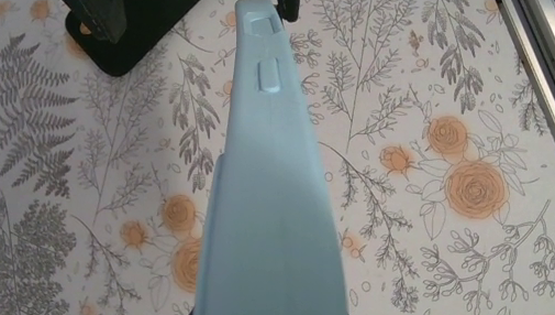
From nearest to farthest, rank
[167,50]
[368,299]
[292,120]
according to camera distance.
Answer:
1. [292,120]
2. [368,299]
3. [167,50]

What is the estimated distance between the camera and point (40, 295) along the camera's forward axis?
367 mm

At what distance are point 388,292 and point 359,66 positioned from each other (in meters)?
0.161

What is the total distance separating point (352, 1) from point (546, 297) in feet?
0.799

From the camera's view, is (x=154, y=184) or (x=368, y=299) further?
(x=154, y=184)

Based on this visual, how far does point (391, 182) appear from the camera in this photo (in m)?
0.339

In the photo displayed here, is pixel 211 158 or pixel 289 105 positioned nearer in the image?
pixel 289 105

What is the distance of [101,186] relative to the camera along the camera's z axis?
373 millimetres

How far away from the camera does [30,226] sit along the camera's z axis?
14.86 inches

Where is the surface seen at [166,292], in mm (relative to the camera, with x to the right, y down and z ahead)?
(-82, 99, 352)

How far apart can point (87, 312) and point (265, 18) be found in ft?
1.028

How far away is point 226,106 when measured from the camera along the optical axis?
1.181 ft

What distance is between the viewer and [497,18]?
1.130 ft

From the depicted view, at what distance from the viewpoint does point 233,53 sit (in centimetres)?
37.3

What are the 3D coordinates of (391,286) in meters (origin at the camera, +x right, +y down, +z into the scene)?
(0.077, 0.087, 0.329)

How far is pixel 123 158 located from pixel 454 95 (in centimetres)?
25.4

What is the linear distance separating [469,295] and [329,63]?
0.614 feet

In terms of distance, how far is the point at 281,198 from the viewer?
0.064 metres

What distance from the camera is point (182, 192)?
0.362m

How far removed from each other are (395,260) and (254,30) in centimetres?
25.5

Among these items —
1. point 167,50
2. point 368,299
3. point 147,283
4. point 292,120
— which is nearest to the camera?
point 292,120

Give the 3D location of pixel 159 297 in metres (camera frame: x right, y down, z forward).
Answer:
(-0.087, 0.103, 0.352)

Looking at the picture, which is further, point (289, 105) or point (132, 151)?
point (132, 151)
